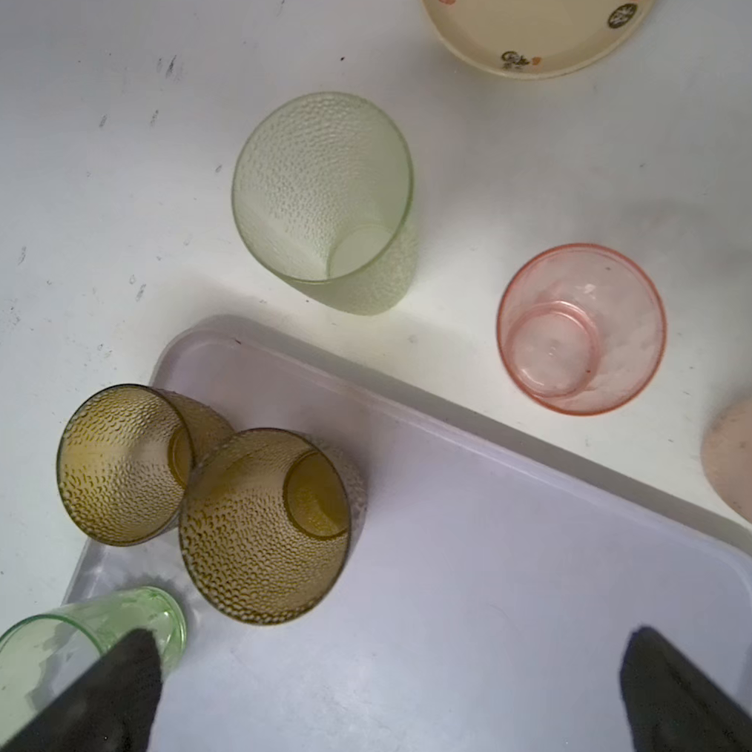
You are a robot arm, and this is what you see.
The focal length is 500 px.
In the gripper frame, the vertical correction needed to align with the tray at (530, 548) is 12.7 centimeters down.
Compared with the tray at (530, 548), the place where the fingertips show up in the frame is lower.
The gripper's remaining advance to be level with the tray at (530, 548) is 15.4 centimeters.
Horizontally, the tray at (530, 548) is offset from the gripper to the right.
